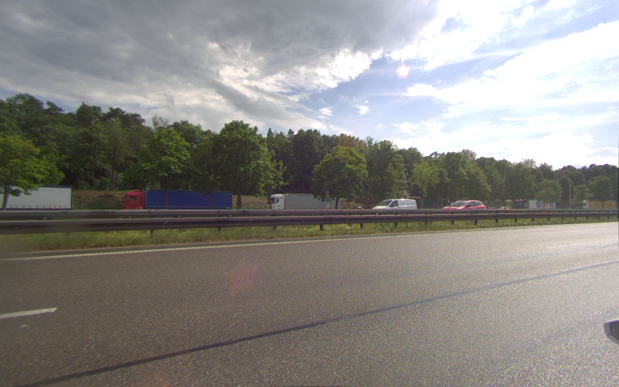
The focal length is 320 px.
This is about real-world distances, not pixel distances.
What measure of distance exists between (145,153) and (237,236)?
89.9 ft

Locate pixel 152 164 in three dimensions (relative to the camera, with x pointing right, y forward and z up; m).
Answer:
(-15.83, 31.50, 3.01)

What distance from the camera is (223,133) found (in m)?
36.1

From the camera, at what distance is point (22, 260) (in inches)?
246

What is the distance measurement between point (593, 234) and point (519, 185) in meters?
70.5

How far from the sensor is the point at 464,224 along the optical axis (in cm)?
1608

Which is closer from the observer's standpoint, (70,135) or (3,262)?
(3,262)

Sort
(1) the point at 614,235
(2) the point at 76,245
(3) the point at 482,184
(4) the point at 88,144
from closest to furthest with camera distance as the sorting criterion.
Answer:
(2) the point at 76,245 < (1) the point at 614,235 < (4) the point at 88,144 < (3) the point at 482,184

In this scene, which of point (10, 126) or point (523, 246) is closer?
point (523, 246)

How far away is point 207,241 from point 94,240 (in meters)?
2.84

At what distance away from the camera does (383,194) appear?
54222mm

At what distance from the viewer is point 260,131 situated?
3892cm

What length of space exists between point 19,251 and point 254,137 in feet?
102

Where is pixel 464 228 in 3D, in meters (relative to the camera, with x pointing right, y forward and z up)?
(7.05, 14.68, -1.46)

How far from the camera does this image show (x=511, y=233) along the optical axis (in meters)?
12.7

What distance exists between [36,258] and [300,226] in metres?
9.08

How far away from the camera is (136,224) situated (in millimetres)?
9027

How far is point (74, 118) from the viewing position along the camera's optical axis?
7149 centimetres

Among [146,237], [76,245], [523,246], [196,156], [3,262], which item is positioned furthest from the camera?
[196,156]

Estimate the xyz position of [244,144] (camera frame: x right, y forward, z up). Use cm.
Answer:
(-811, 3810, 586)

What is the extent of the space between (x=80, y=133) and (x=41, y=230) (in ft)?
205

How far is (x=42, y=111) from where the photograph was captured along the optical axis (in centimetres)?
6817

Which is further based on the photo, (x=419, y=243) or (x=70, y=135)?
(x=70, y=135)
